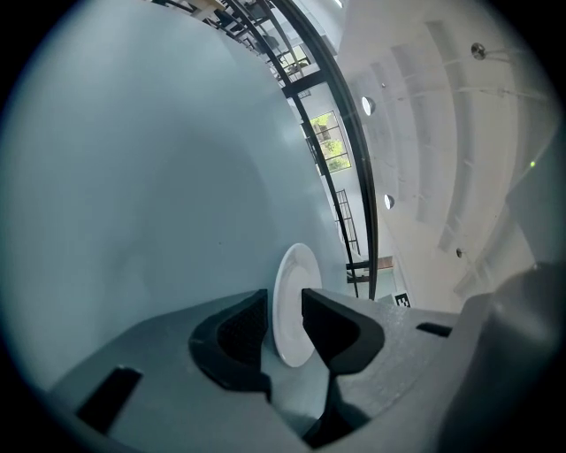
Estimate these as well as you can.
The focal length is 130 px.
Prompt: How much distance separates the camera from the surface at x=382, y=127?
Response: 4086 millimetres, roughly.

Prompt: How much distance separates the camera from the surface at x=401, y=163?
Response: 3951 millimetres, roughly.

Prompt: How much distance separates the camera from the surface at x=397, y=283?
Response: 4211 millimetres, roughly.

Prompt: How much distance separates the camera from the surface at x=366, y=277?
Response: 3814 millimetres, roughly.

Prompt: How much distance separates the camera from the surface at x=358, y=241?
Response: 5229 millimetres, roughly.

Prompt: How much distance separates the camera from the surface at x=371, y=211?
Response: 755 millimetres, roughly.

